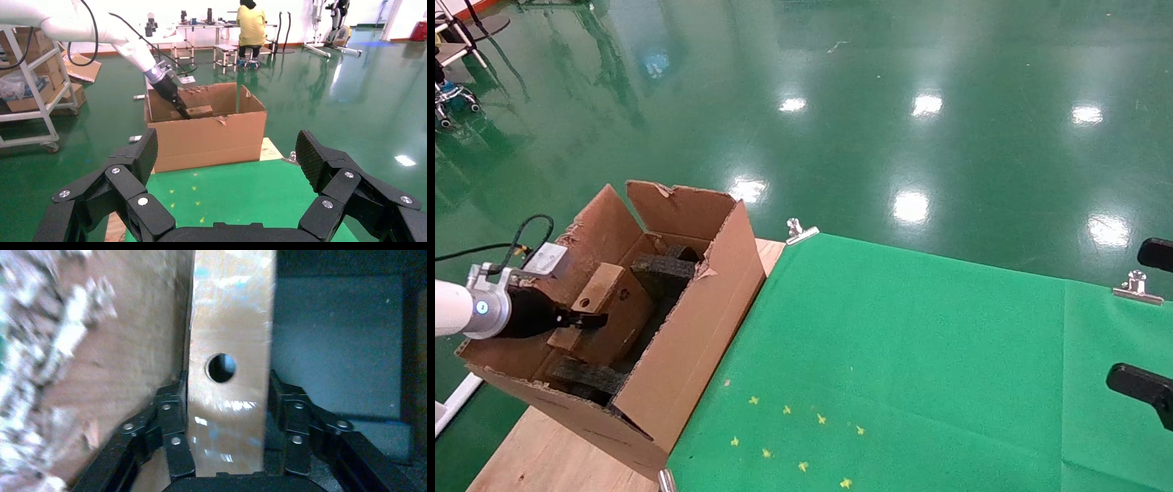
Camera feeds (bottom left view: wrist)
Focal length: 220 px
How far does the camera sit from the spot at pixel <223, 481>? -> About 7.4 cm.
